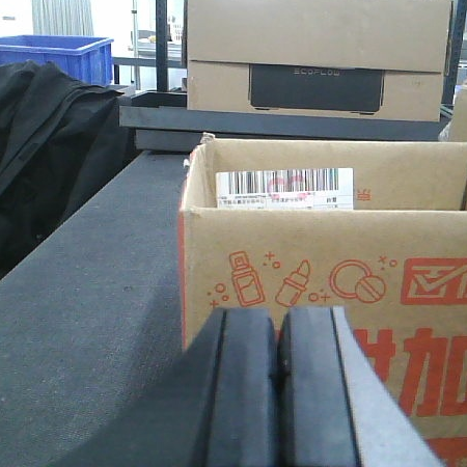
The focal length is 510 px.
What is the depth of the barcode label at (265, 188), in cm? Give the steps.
Physical size ≈ 9.3 cm
Edges: (217, 188), (352, 188)
Size in pixels = 352 - 217 = 135 px
Distance = focal length · physical size / size in pixels = 510 · 9.3 / 135 = 35.1 cm
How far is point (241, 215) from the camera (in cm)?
21.6
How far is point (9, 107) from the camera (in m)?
1.02
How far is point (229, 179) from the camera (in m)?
0.35
